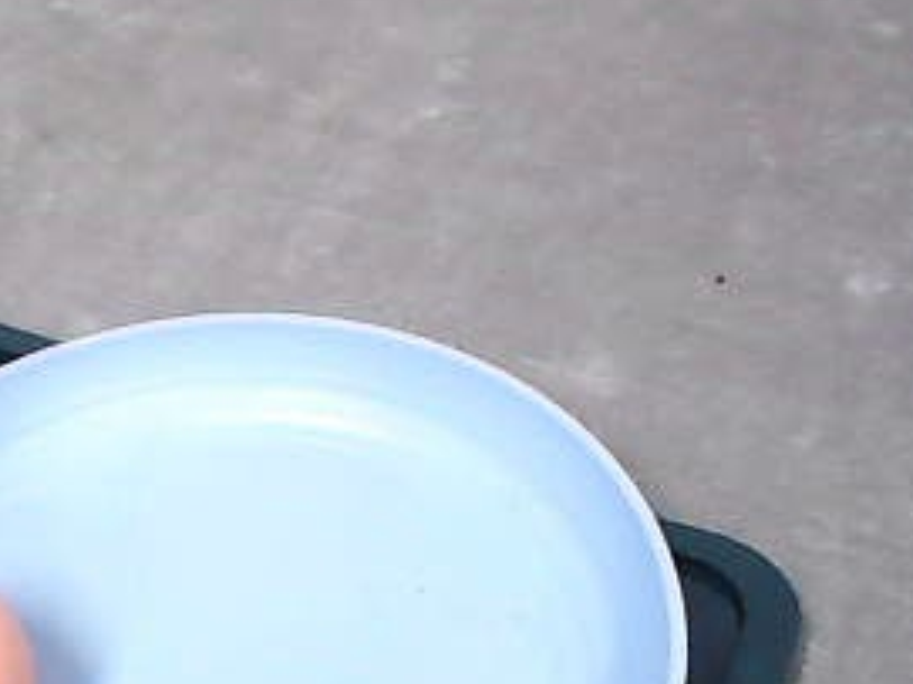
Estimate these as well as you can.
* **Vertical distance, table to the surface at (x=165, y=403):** 1.9 cm
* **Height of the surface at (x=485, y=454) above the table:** 2.1 cm
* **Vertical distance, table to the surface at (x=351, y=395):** 2.1 cm
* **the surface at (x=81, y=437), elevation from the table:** 1.7 cm
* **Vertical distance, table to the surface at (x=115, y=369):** 2.6 cm
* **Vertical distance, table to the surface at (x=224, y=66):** 0.0 cm
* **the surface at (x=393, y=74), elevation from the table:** 0.0 cm
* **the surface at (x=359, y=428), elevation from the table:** 1.6 cm
